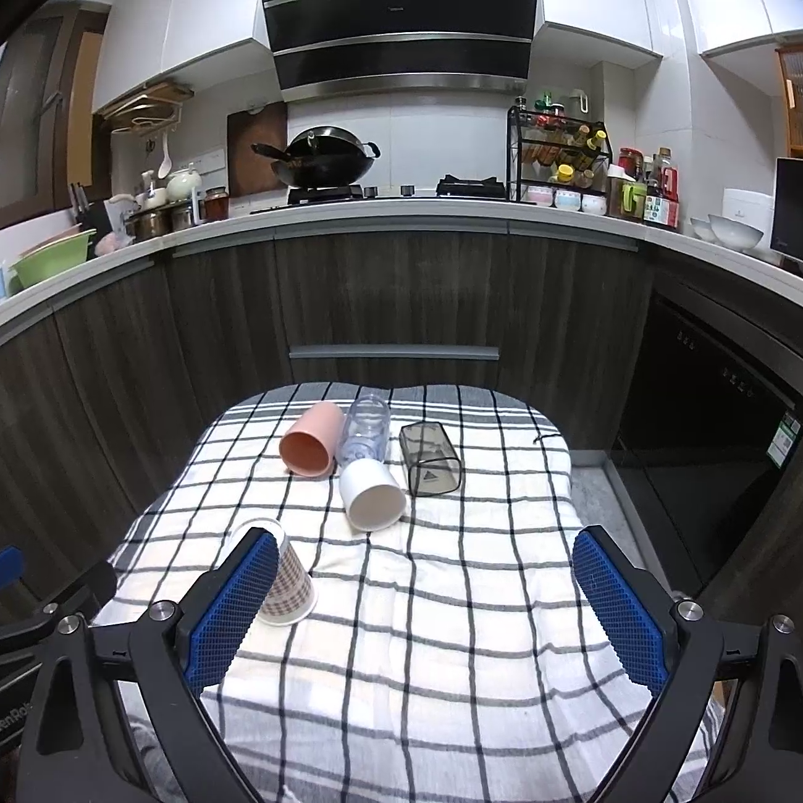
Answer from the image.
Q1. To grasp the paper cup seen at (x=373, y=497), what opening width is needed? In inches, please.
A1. Approximately 2.4 inches.

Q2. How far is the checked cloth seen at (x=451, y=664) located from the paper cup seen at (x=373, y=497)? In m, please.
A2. Approximately 0.193 metres.

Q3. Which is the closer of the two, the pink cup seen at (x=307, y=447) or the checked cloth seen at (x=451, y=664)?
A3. The checked cloth.

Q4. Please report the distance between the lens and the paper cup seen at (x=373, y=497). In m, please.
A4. Approximately 0.403 metres.

